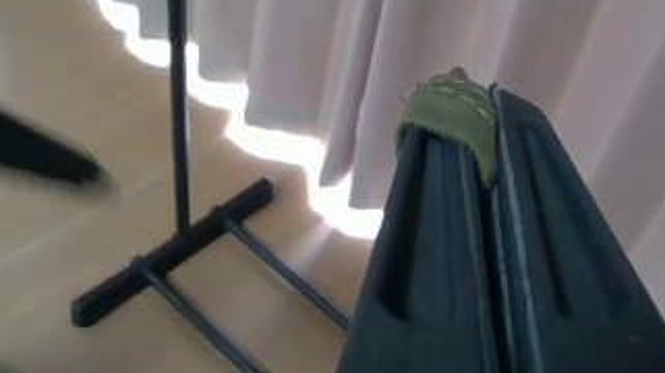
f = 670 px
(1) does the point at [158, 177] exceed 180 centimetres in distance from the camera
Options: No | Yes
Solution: No
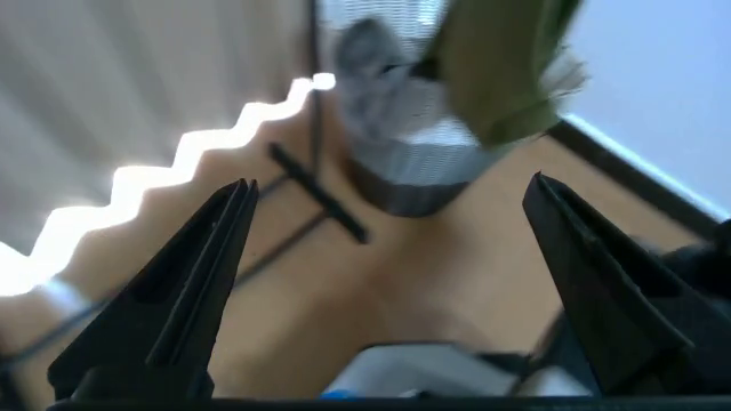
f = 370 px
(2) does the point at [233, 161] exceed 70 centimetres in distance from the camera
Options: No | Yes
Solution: Yes
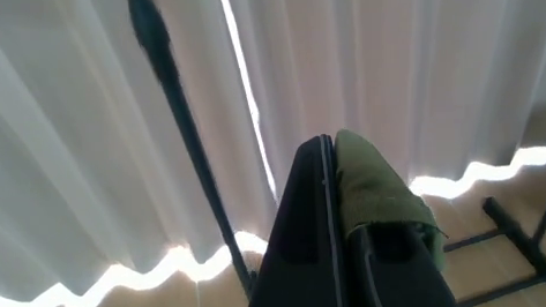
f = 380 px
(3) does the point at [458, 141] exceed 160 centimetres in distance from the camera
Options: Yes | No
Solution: No
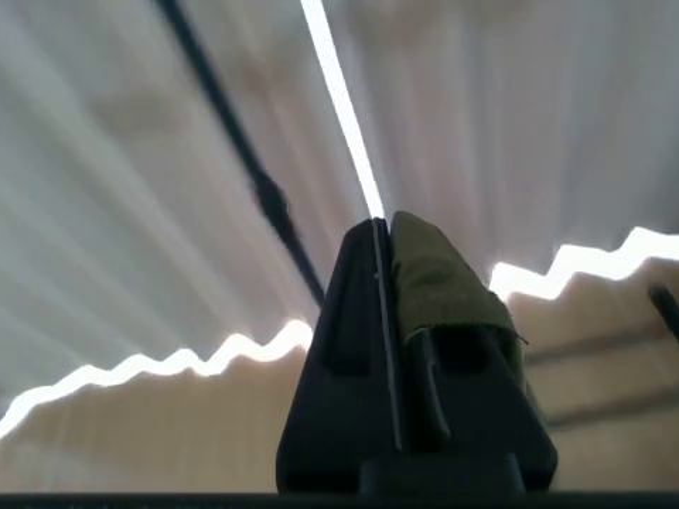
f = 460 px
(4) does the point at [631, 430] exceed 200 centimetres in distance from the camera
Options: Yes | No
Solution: No
